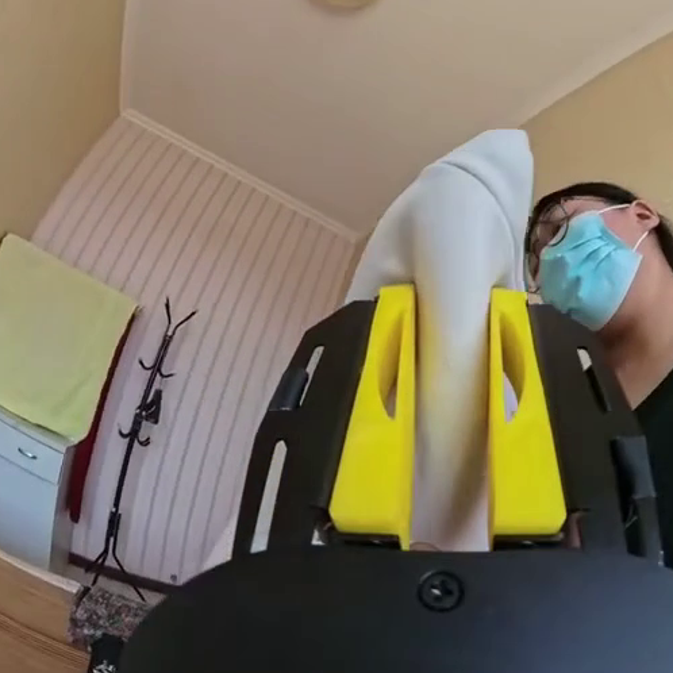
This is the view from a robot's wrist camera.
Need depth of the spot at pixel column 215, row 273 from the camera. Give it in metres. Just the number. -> 3.05
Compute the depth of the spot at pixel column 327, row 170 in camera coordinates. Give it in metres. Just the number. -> 2.94
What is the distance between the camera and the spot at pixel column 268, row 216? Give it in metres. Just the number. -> 3.36
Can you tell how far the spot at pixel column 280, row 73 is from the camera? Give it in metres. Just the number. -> 2.12
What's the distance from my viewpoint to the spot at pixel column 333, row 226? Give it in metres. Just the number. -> 3.64
